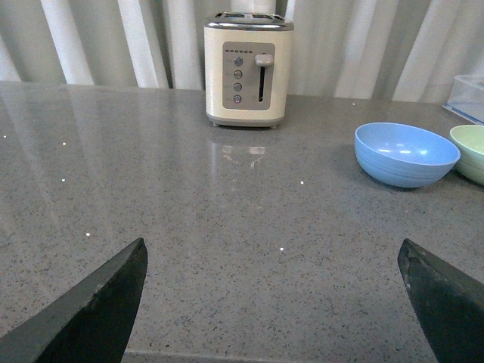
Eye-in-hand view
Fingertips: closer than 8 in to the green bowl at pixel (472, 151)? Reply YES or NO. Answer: NO
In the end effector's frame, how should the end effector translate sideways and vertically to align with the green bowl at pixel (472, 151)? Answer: 12.2 in right, then 3.8 in down
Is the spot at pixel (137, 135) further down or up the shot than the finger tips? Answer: up
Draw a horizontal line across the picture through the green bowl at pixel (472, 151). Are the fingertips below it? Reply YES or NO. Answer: YES
